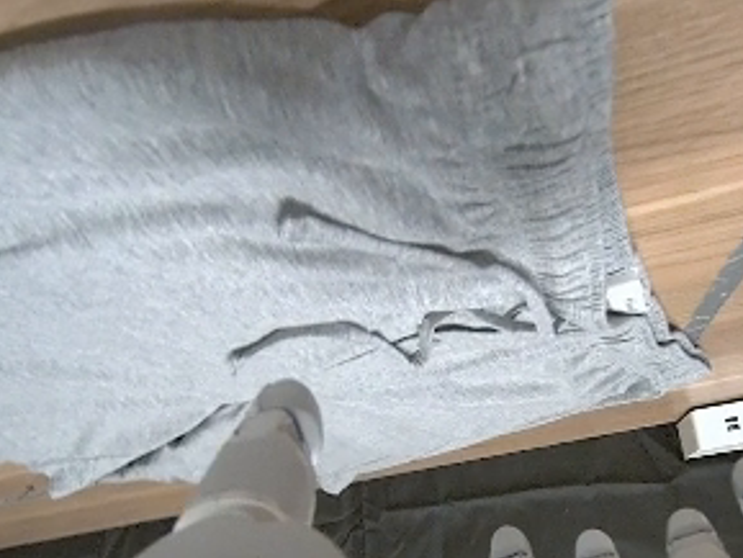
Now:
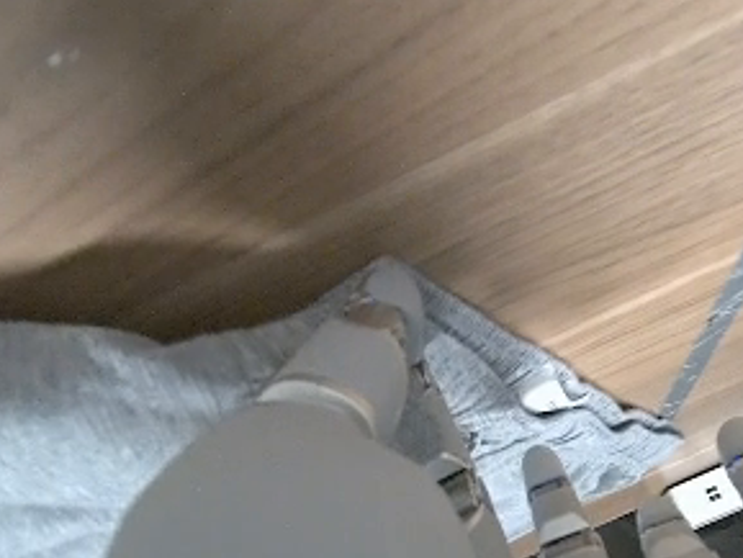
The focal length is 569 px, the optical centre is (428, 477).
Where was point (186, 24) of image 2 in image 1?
out of view
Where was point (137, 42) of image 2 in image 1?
out of view
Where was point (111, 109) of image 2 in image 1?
out of view
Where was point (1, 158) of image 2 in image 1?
out of view
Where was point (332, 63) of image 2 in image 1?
out of view
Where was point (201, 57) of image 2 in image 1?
out of view
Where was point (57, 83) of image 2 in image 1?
out of view
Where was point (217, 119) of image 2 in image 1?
out of view
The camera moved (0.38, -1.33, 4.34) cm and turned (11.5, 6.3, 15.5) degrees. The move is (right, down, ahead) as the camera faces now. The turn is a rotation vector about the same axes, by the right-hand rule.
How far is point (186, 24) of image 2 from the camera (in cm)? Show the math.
In image 1: out of view, so can't triangulate
Depth ≈ 10.1 cm
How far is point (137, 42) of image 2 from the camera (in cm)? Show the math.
In image 1: out of view, so can't triangulate
Depth ≈ 10.0 cm
